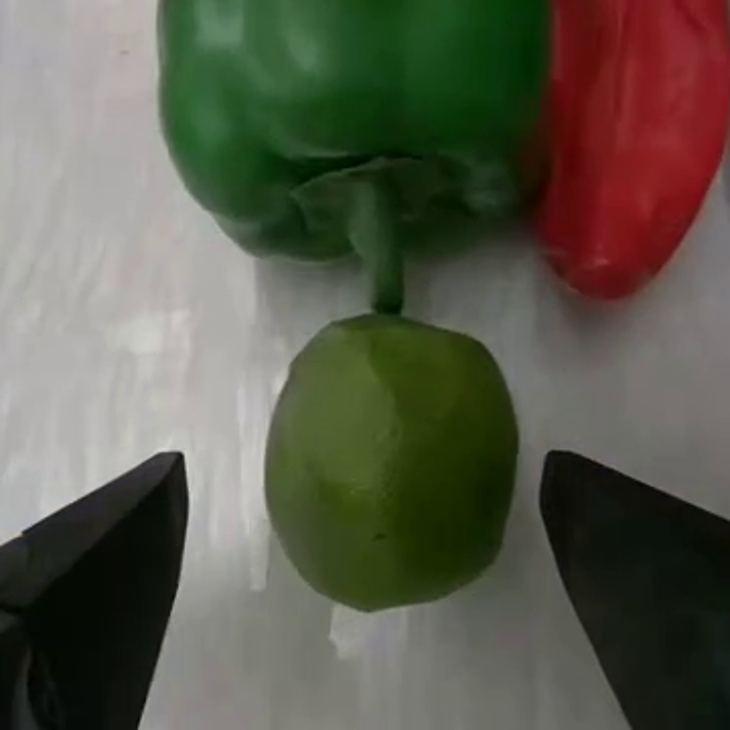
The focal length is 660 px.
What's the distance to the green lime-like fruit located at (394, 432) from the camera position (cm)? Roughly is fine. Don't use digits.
ten centimetres
